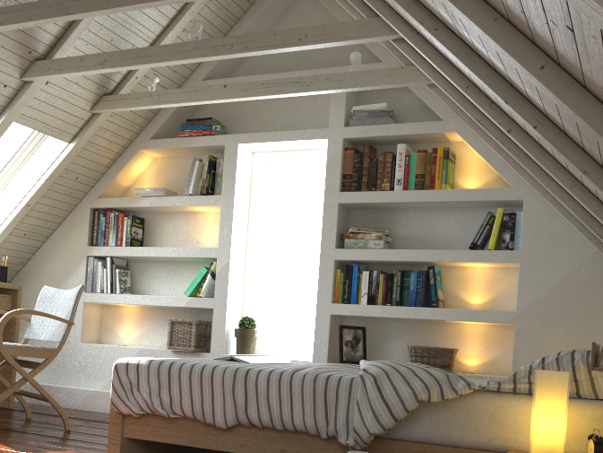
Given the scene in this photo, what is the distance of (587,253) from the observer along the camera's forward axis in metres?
4.14

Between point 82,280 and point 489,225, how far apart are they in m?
2.74

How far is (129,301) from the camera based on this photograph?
5199mm

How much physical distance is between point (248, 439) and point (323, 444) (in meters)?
0.29

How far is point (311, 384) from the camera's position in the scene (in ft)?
8.59

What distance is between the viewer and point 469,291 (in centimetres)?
454

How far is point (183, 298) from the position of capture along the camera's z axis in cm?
504

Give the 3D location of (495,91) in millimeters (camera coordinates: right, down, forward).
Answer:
(488, -336, 2118)

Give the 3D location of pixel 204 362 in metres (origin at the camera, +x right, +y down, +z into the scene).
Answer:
(-0.36, 0.51, 2.92)

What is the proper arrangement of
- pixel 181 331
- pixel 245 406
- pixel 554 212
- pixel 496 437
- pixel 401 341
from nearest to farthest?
pixel 496 437, pixel 245 406, pixel 554 212, pixel 401 341, pixel 181 331

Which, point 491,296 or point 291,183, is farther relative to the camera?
point 291,183

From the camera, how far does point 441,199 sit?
4.49 meters

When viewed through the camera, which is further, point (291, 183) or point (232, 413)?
point (291, 183)

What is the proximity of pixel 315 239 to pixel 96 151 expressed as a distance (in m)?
1.55

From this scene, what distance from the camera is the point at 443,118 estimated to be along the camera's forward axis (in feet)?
15.0

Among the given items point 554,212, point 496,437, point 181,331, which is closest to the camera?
point 496,437

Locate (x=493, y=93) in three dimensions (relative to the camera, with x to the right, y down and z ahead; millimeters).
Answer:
(493, -336, 2157)

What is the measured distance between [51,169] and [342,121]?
72.8 inches

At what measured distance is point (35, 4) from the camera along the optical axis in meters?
3.55

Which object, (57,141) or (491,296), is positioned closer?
(491,296)

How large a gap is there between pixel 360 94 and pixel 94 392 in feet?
8.42

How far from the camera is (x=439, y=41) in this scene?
7.22 feet

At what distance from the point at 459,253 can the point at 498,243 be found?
235mm
